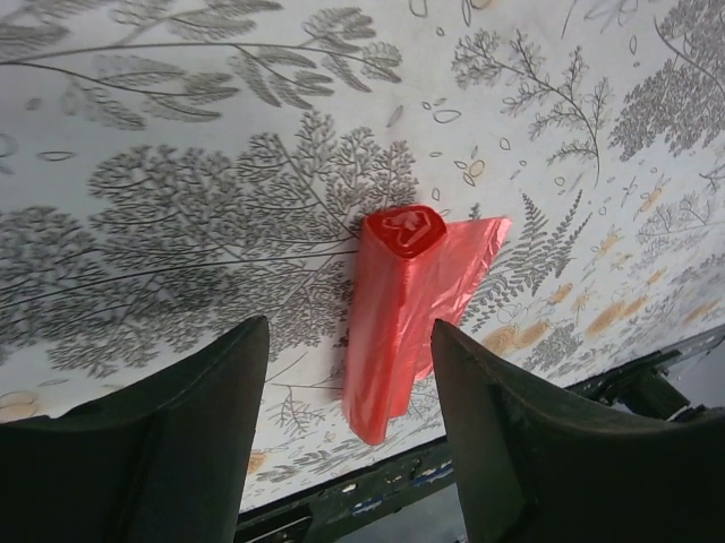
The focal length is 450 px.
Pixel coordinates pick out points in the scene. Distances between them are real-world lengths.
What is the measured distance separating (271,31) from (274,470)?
234mm

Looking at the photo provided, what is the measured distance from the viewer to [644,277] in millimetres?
356

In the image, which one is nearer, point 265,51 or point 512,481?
point 512,481

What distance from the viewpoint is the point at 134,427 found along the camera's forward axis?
6.1 cm

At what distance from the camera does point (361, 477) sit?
1.180 feet

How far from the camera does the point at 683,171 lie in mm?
265

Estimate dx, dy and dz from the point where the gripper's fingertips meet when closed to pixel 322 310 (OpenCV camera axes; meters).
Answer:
(-0.012, -0.004, 0.035)

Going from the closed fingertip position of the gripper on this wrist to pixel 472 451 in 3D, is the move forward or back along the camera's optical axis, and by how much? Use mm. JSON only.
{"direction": "back", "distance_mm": 51}

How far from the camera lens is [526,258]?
24.0cm

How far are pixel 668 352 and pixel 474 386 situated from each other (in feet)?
2.254

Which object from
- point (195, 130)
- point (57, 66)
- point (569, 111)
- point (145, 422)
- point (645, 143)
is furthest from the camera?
point (645, 143)

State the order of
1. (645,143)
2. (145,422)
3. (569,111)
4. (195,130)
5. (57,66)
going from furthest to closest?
(645,143) → (569,111) → (195,130) → (57,66) → (145,422)

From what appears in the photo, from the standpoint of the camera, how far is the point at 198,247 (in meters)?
0.135

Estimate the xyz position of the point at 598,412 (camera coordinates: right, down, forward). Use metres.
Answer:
(0.041, 0.023, 0.073)

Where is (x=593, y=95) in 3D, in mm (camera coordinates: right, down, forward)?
(97, -73, 178)

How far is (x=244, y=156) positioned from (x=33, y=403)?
10.8 cm

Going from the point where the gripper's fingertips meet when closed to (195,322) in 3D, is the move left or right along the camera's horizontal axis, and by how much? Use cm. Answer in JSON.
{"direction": "left", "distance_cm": 5.4}

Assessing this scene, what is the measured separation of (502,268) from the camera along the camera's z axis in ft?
0.766

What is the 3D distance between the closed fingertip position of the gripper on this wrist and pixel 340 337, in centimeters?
5.5

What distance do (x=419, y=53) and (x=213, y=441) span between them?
0.116 meters

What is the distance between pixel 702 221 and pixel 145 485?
411mm

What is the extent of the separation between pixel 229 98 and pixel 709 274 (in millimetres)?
527

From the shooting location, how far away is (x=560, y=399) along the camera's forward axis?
0.081 metres

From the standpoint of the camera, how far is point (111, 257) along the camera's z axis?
12.4 centimetres

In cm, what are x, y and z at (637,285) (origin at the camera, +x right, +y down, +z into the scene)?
(23.3, 0.8, 36.1)

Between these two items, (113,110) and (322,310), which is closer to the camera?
(113,110)
